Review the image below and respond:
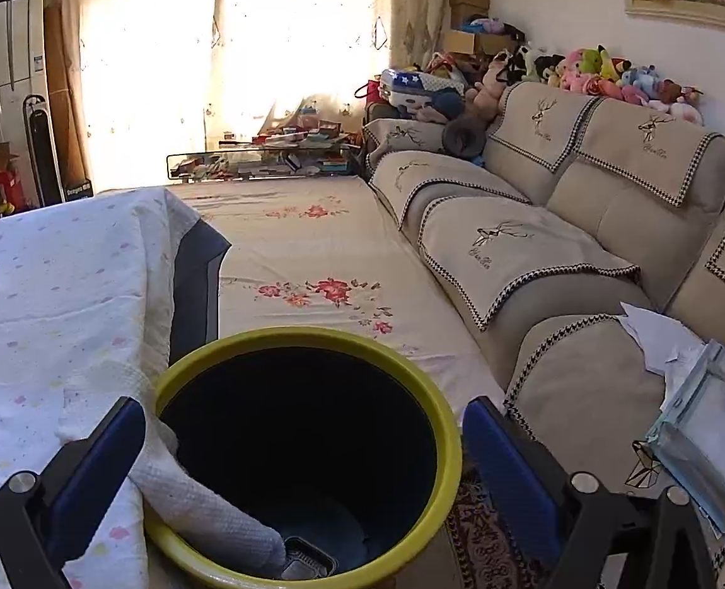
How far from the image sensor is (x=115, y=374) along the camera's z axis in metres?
0.207

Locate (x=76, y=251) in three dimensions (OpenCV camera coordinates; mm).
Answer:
(-301, -47, 329)

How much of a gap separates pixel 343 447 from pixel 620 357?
583mm

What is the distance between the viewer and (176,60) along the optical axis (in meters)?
2.105

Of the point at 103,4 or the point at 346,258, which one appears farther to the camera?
the point at 103,4

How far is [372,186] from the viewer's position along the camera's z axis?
6.649 feet

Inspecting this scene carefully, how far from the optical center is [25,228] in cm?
34.3

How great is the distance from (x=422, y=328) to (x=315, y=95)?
2083 mm

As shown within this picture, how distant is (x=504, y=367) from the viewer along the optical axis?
90.2 centimetres

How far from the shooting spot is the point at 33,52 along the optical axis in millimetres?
1423

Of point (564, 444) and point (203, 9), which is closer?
point (564, 444)

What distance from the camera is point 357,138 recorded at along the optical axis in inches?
100.67

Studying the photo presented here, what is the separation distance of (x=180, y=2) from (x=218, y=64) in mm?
569

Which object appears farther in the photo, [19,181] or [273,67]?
[273,67]

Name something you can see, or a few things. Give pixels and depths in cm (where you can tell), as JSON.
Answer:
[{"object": "white cloth", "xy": [212, 518], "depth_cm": 19.3}, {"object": "beige sofa", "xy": [591, 234]}, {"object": "small silvery tray", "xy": [307, 565], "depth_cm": 35.3}]

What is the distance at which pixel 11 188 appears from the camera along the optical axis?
5.043 feet

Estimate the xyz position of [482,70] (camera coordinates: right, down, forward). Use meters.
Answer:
(0.791, -1.360, 2.029)

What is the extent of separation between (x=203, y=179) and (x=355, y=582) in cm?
254.4
